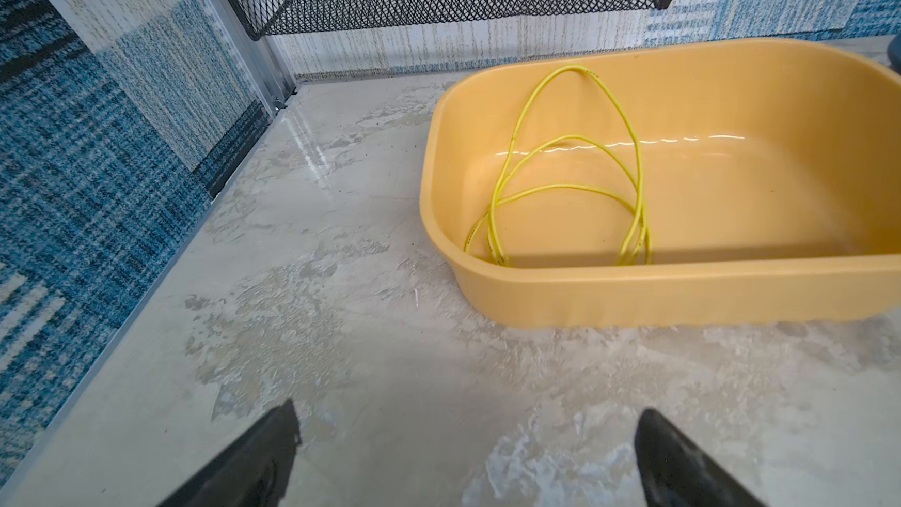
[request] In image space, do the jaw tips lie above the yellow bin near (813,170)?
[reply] No.
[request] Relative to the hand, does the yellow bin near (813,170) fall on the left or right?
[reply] Right.
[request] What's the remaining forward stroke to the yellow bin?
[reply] ~5.7 inches.
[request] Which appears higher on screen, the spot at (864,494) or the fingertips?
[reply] The fingertips.
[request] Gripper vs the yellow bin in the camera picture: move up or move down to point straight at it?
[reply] Up.
